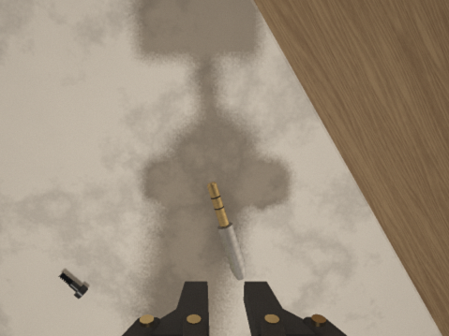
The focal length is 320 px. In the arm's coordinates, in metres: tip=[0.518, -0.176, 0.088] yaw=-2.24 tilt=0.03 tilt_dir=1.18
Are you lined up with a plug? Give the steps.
Plug: at (227, 234)
Where the gripper would land: (220, 226)
Gap right in the picture ≈ 0.005 m
Gap up in the picture ≈ -0.004 m
Picture right, in the arm's axes = (cos(yaw), sin(yaw)) = (cos(-2.24), sin(-2.24)) = (-0.620, -0.784)
Picture up, in the arm's axes = (-sin(yaw), cos(yaw)) = (0.784, -0.620)
Move = gap right * picture right + gap up * picture up = 0.005 * (-0.620, -0.784) + (-0.004) * (0.784, -0.620) = (-0.006, -0.001) m
Target = tip + move = (0.518, -0.176) + (-0.006, -0.001) = (0.512, -0.177) m
Length of the move = sqrt((-0.006)^2 + (-0.001)^2) = 0.006 m
Lined up (within 0.02 m)? 0.006 < 0.02, so yes
